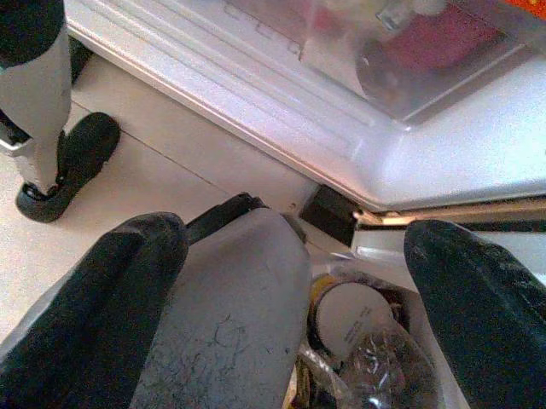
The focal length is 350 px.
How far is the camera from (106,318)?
0.201 feet

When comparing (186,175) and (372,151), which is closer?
(372,151)

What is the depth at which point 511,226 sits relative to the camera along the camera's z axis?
0.719ft

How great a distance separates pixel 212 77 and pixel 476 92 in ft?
1.005

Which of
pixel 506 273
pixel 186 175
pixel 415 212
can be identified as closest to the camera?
pixel 506 273

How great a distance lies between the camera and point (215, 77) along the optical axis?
44.9 centimetres

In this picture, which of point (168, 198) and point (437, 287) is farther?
point (168, 198)

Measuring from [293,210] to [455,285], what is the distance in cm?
46.1

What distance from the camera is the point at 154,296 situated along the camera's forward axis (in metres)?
0.083

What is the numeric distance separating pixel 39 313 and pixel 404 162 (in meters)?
0.432

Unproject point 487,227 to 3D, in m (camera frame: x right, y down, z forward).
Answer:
(0.149, 0.019, 0.238)

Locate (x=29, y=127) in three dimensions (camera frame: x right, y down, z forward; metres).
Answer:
(-0.204, -0.061, 0.288)

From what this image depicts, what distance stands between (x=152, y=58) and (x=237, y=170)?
0.210 m

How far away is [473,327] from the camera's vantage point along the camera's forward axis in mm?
73

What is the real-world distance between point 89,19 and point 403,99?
1.302 feet

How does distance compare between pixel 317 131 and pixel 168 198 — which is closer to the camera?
pixel 317 131

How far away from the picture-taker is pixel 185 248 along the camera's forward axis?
0.330 feet

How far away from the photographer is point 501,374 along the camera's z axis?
65 millimetres

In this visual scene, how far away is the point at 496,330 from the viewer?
6.5cm

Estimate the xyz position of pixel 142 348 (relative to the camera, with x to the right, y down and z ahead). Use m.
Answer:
(-0.029, 0.033, 0.077)

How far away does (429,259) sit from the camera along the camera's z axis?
9.0 centimetres

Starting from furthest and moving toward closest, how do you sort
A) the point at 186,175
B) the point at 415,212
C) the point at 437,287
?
the point at 186,175 > the point at 415,212 > the point at 437,287

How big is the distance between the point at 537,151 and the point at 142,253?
0.271 m
